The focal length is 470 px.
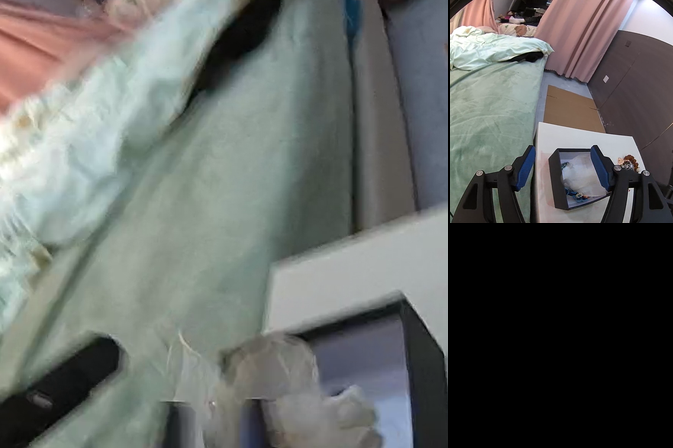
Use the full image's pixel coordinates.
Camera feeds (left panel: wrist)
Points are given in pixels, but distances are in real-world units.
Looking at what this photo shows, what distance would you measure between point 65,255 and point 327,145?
443 millimetres

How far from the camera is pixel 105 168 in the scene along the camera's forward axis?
721 millimetres

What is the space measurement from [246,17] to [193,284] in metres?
0.481

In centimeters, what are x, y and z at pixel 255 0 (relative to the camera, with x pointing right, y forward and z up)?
(5.3, 70.8, 36.8)

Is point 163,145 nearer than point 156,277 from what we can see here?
No

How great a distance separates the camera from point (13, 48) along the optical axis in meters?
1.831

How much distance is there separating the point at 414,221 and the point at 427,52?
3.604 feet

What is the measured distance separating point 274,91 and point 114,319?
1.082 feet

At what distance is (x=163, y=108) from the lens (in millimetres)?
706

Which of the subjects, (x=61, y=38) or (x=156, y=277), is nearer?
(x=156, y=277)

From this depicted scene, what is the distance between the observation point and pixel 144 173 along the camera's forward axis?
68.1 centimetres

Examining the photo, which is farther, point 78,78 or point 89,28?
point 89,28

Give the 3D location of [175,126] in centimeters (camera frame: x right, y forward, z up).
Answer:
(-7.3, 70.6, 14.9)

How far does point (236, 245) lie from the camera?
40.2 centimetres

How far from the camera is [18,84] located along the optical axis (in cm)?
199.0

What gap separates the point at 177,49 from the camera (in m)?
0.737

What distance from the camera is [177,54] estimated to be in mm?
729
